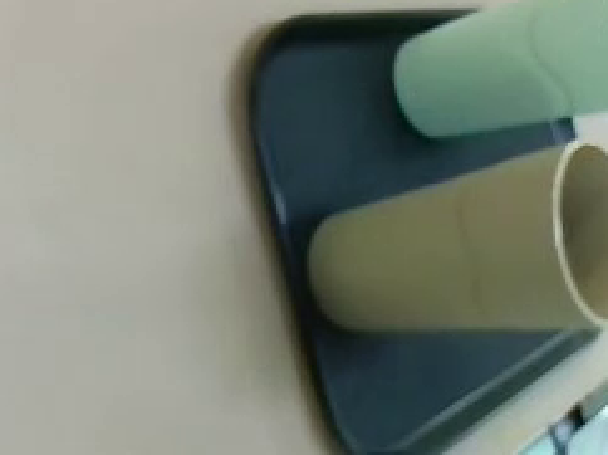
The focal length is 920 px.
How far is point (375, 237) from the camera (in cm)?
45.0
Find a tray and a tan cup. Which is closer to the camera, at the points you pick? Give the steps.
Tray: pixel (335, 139), depth ≈ 51.5 cm
Tan cup: pixel (523, 245), depth ≈ 38.5 cm
Comparison: 38.5 < 51.5
Closer to the camera: tan cup
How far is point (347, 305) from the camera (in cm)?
47.4
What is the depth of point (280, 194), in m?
0.465
